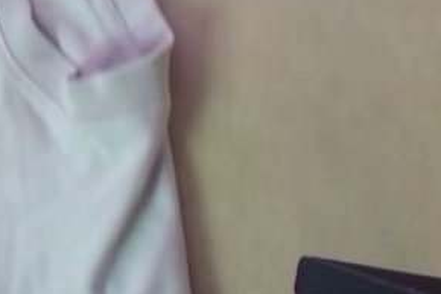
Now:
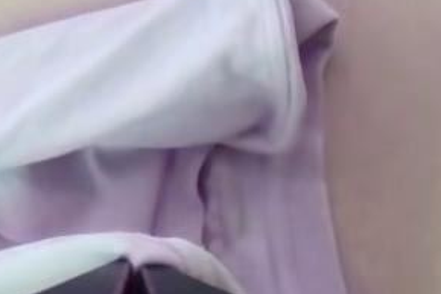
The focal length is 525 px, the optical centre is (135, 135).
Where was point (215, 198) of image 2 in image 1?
out of view
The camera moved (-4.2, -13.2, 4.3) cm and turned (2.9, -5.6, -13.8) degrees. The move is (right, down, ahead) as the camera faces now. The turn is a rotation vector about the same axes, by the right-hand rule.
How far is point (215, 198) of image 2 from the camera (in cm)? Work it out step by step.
Same point in image 1: out of view, so can't triangulate
Depth by eye: about 21.0 cm
